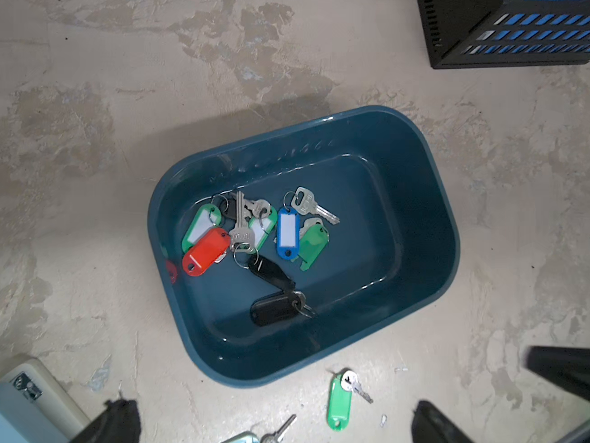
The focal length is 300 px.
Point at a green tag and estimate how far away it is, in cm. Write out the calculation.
Location: (209, 216)
Edge pixels: (184, 237), (218, 208)
Size in pixels = √((218 - 184)² + (237 - 208)²) = 45 px
Physical size ≈ 3.8 cm
Depth = focal length · physical size / size in pixels = 300 · 3.8 / 45 = 25.3 cm
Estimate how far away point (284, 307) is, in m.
0.282
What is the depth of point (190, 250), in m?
0.267
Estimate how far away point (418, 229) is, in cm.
30.6
